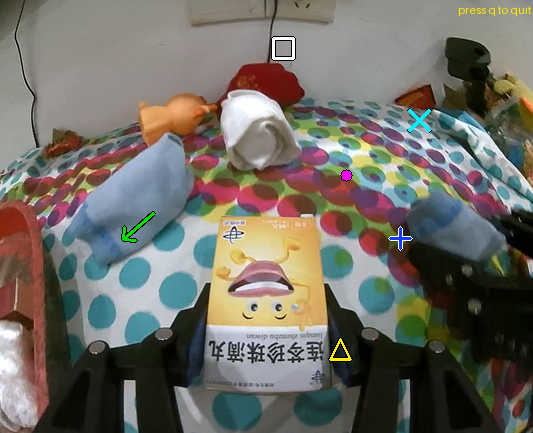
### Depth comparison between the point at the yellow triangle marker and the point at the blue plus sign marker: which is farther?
the point at the blue plus sign marker

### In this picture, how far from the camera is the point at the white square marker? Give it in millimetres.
237 millimetres

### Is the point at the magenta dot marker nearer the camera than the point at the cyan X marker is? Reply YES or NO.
YES

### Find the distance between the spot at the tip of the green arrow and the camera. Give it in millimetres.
134 millimetres

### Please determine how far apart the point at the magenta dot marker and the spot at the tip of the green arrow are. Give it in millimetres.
180 millimetres

